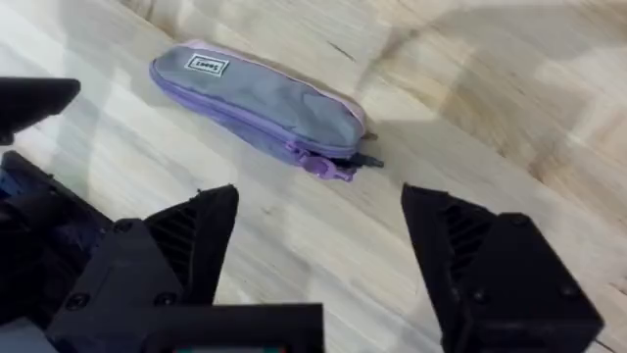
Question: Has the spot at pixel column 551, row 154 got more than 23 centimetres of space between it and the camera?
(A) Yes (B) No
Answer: A

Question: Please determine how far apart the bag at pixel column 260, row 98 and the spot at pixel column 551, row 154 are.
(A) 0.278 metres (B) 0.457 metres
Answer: A

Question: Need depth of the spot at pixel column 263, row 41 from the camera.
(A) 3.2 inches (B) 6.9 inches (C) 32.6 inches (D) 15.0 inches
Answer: D

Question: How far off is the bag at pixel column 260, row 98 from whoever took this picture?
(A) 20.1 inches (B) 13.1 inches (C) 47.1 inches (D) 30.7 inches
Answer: B

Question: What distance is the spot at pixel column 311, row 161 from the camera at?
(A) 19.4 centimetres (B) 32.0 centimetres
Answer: B

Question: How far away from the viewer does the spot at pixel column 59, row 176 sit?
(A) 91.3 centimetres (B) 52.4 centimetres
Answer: B

